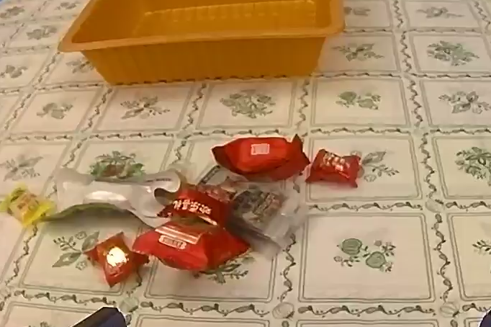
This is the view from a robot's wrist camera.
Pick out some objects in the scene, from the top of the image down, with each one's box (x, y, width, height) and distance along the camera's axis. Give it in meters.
1. red snack packet: [212, 135, 97, 46]; 0.384 m
2. red snack packet: [307, 149, 54, 38]; 0.399 m
3. clear plastic packet: [199, 165, 107, 83]; 0.360 m
4. clear plastic packet: [48, 166, 136, 62]; 0.379 m
5. red snack packet: [158, 184, 75, 41]; 0.353 m
6. red snack packet: [132, 220, 117, 52]; 0.317 m
7. red snack packet: [84, 233, 64, 54]; 0.342 m

